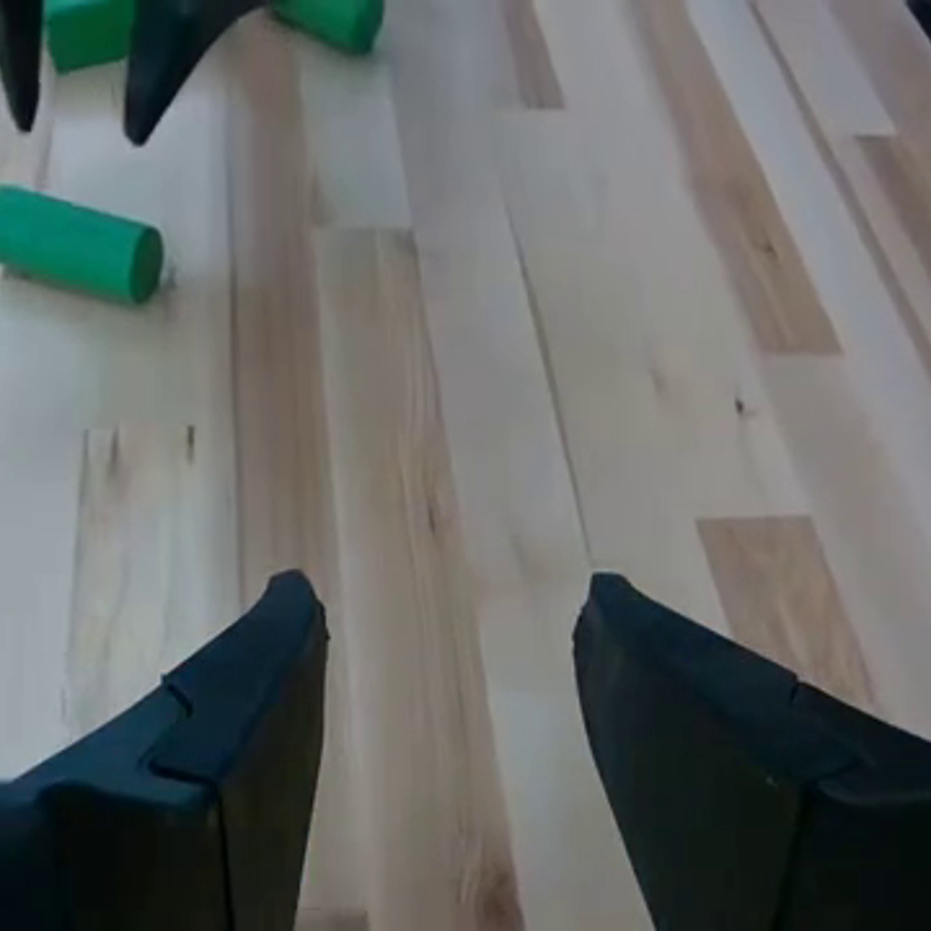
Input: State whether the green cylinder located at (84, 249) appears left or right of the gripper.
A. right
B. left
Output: B
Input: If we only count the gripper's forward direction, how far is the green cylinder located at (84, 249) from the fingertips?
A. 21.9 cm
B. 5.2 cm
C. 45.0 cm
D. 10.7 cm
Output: A
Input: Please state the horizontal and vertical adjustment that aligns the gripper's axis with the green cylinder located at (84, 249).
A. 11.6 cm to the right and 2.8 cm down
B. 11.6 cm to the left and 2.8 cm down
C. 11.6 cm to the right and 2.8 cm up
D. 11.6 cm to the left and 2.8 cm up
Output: D
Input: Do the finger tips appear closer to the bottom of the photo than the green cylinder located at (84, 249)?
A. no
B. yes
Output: B
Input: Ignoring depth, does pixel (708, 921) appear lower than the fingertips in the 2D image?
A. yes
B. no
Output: A
